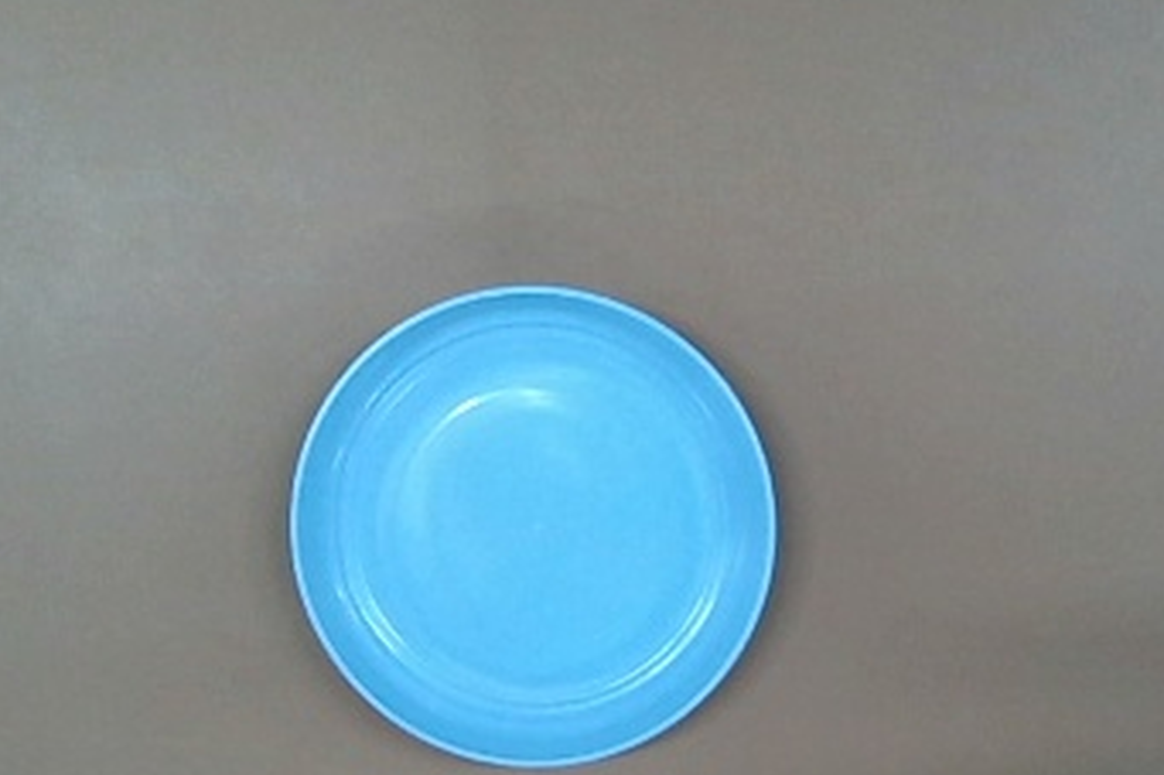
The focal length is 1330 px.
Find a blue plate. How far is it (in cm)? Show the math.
Location: (534, 537)
Endpoints: (426, 311), (641, 742)
Span in the image = √((641 − 426)² + (742 − 311)²) = 482 px
Physical span ≈ 19.9 cm
Distance = focal length × physical span ÷ span in the image = 1330 × 19.9 ÷ 482 = 54.9 cm
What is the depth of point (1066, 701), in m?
0.574
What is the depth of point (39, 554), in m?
0.569
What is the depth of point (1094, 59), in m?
0.537
